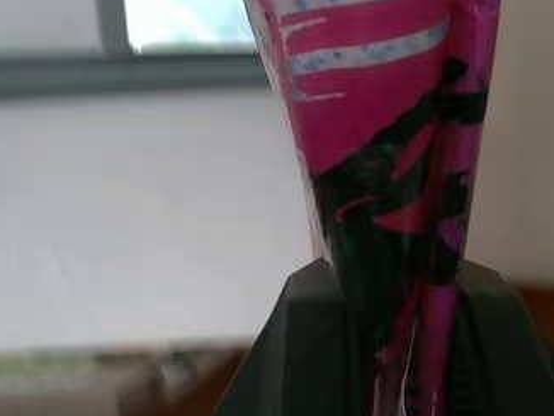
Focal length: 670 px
Would you say the spot at (435, 269) sits under 45 millimetres away from the camera? (Y/N)
=> N
how far between the spot at (466, 114) and the point located at (371, 63)
Report lengths in mm. Reply in plain English.
=> That's roughly 11 millimetres.
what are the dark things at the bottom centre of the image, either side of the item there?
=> gripper fingers
Let me know whether the spot at (361, 189) is farther from the camera than 30 millimetres. (Y/N)
=> Y
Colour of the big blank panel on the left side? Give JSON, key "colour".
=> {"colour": "white"}
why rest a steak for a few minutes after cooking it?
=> Resting helps the meat hold on to its juices when you cut it.
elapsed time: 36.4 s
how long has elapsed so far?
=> 36.4 s
Tell me how far into the scene the point located at (371, 63) sits, measured from the camera. Report lengths in mm. Reply in plain English.
=> Roughly 64 millimetres from the viewpoint.
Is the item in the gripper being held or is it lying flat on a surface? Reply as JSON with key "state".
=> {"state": "held"}
